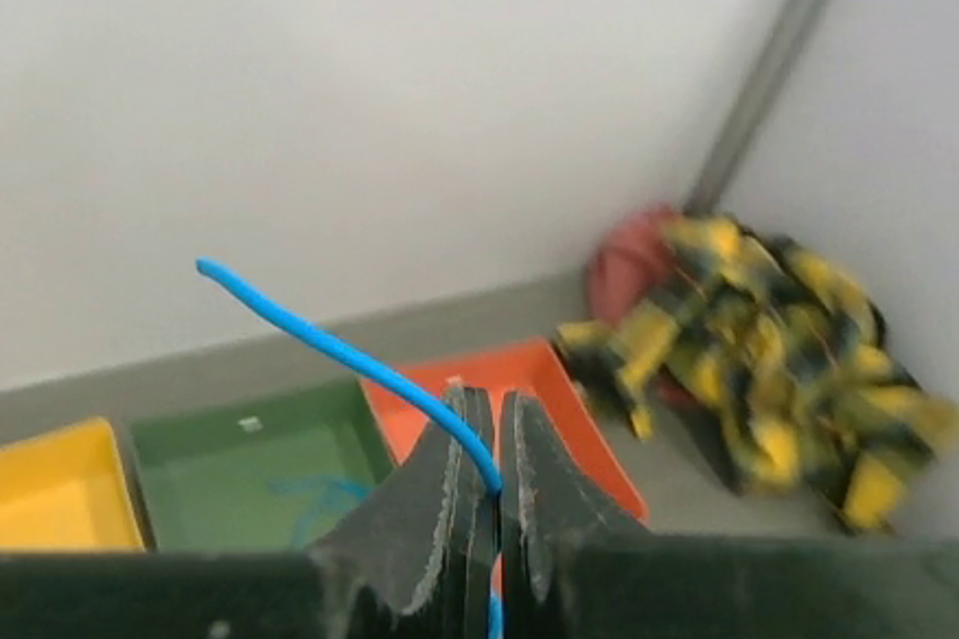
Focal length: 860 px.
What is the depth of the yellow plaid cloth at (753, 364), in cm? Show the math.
Real span ≈ 28.3 cm
Edges: (666, 284), (899, 499)
Span in the image = √((899 − 666)² + (499 − 284)²) = 317 px
Distance from the camera = focal length × real span ÷ span in the image = 860 × 28.3 ÷ 317 = 76.8 cm
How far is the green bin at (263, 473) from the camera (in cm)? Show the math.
Real span ≈ 19.3 cm
Edges: (143, 499), (387, 449)
Span in the image = √((387 − 143)² + (499 − 449)²) = 249 px
Distance from the camera = focal length × real span ÷ span in the image = 860 × 19.3 ÷ 249 = 66.7 cm
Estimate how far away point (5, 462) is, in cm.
60.3
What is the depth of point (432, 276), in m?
0.868
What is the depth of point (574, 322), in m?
0.925
